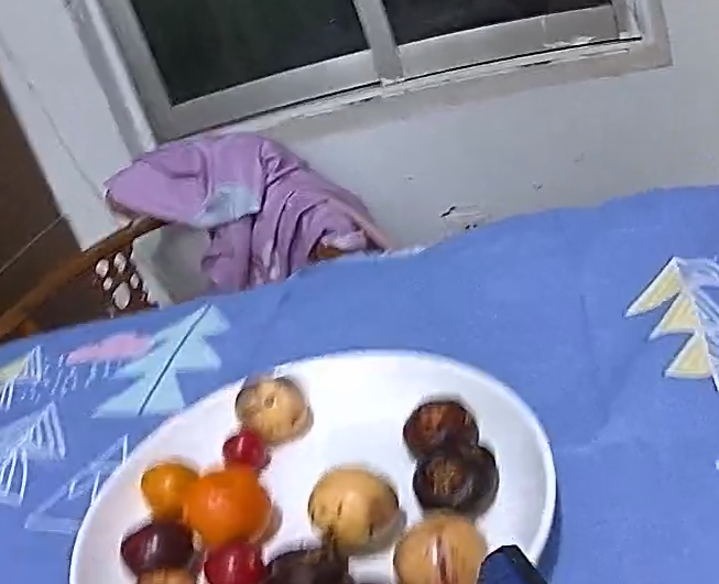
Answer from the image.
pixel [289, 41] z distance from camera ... 144 cm.
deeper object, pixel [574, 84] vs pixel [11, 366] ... Pixel [574, 84].
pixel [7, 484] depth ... 46 cm.
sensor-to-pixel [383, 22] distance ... 136 cm.
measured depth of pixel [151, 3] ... 142 cm.
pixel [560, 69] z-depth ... 130 cm.
